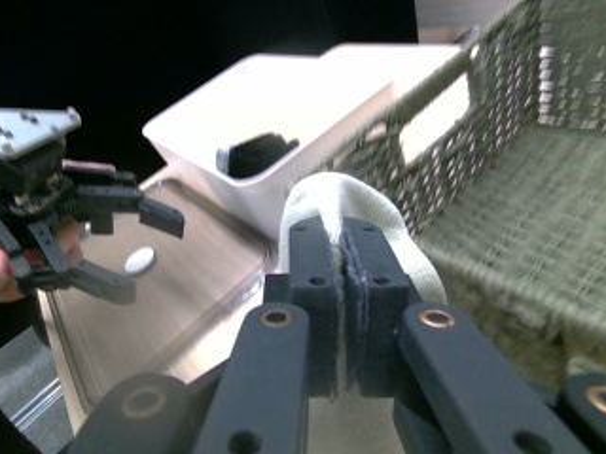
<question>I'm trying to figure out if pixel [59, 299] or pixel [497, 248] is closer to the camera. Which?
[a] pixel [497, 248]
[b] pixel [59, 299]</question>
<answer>a</answer>
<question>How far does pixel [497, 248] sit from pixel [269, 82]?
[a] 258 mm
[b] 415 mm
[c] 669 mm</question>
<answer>b</answer>
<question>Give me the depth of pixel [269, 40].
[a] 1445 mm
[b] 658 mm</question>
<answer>a</answer>
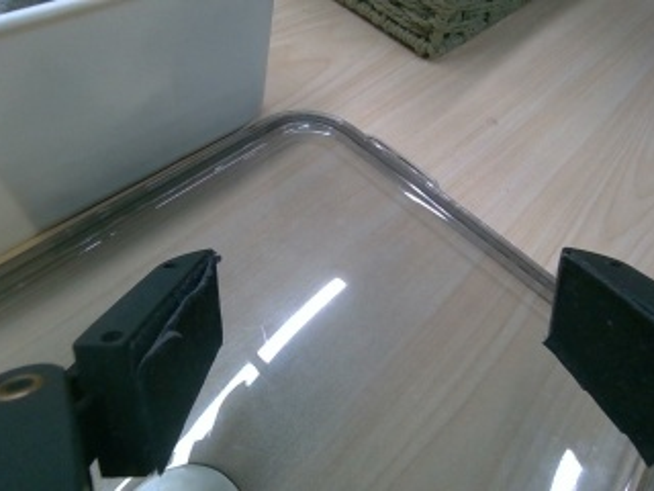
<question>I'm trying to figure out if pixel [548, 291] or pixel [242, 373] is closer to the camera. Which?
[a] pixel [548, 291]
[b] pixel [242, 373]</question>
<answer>b</answer>
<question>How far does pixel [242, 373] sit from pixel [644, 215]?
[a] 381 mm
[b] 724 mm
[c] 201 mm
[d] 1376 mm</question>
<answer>c</answer>
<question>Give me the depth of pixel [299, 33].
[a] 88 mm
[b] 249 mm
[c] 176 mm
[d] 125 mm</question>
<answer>b</answer>
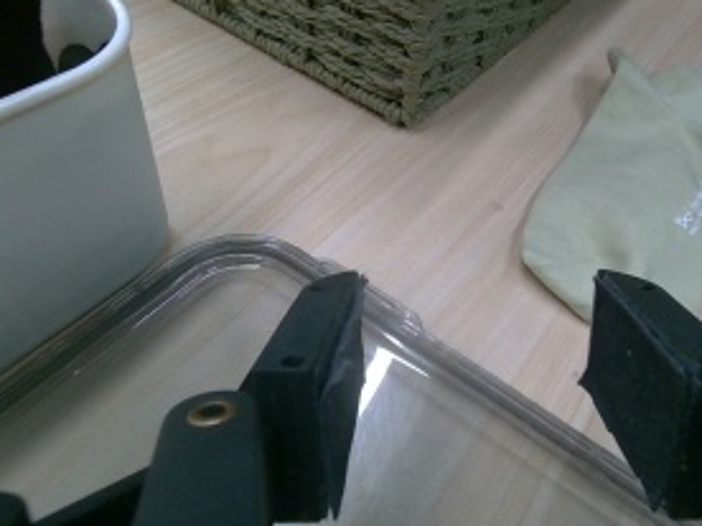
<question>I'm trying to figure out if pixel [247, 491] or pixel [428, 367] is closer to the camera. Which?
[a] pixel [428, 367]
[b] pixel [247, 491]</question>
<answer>b</answer>
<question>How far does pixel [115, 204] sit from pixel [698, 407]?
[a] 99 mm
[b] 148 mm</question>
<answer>b</answer>
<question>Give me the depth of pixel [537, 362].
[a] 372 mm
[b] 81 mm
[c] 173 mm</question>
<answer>c</answer>
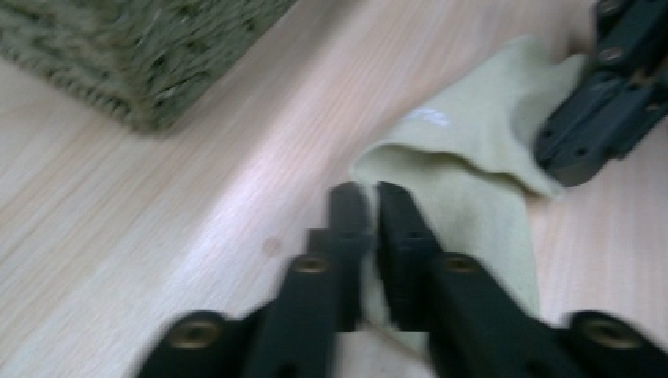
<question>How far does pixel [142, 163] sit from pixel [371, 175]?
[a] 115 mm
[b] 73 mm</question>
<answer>b</answer>
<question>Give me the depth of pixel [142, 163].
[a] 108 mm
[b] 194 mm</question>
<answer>a</answer>
